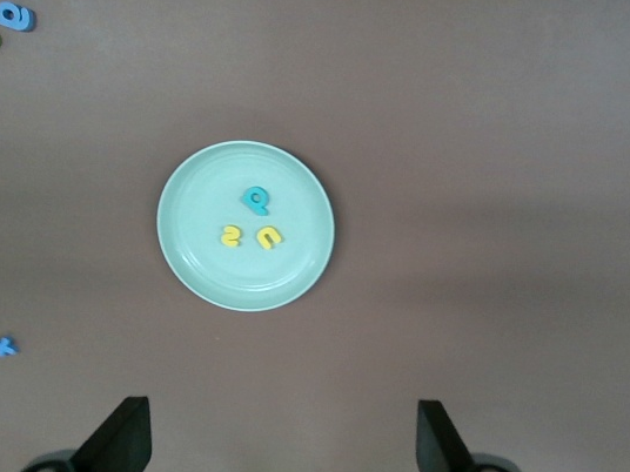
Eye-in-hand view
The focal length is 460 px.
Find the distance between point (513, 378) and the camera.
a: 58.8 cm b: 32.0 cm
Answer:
a
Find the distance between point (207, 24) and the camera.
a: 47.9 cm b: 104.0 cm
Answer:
a
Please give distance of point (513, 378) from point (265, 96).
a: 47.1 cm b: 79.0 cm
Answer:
a
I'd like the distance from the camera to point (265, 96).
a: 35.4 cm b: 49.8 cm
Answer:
b
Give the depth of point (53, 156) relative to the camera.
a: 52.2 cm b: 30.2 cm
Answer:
a
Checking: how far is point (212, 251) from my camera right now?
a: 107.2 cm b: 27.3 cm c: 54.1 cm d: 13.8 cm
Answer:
c
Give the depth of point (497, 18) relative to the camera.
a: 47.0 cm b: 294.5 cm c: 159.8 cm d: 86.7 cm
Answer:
a
